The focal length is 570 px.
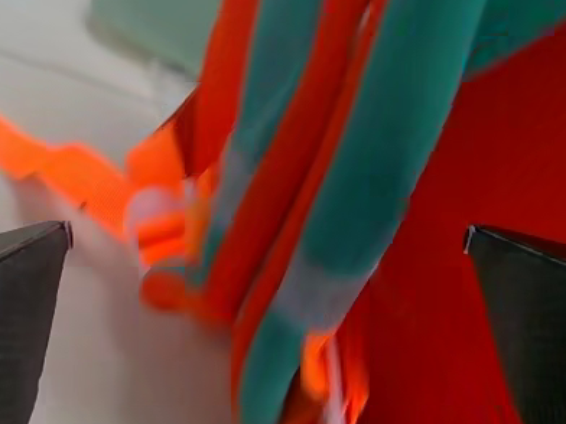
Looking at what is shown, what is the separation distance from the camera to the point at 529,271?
0.087m

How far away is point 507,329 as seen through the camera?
94 mm

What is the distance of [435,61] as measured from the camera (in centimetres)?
8.8

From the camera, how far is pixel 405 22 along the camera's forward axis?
3.44 inches

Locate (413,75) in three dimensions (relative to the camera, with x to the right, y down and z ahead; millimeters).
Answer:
(20, -21, 89)

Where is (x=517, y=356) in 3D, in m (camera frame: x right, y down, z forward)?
(0.035, 0.022, 0.091)

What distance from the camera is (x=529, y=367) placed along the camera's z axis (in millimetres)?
87

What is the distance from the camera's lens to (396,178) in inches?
3.82

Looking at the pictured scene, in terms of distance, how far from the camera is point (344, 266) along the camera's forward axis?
10.9cm

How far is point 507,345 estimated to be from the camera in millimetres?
94

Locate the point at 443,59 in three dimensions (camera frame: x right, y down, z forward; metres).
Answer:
(0.024, -0.023, 0.088)

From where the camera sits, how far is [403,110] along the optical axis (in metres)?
0.091
